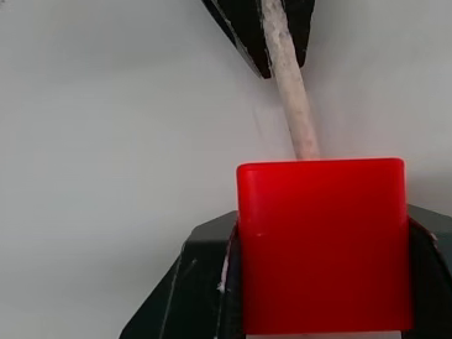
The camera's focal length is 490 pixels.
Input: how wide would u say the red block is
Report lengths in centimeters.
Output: 2.7
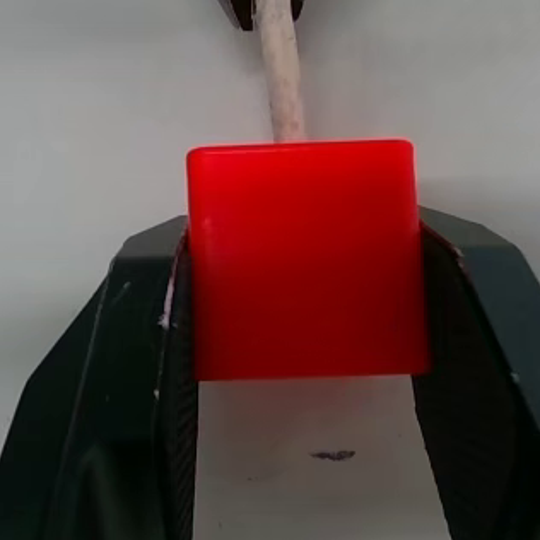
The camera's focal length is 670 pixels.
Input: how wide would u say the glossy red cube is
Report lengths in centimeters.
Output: 2.8
